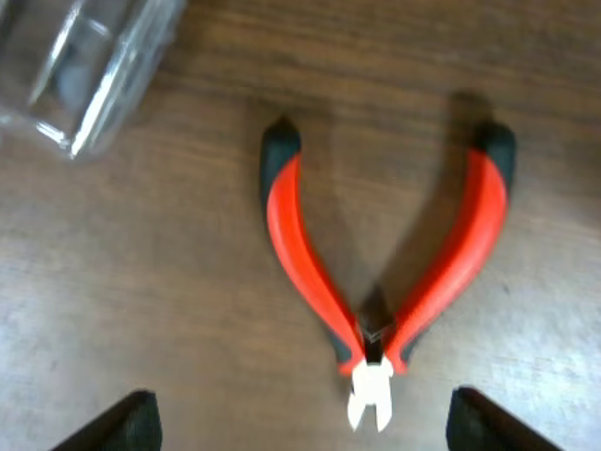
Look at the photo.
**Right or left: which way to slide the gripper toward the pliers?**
right

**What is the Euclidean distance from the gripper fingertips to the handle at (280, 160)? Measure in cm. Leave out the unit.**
6.3

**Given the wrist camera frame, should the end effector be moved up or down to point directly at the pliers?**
up

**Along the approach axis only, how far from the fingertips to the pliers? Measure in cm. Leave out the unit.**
4.8

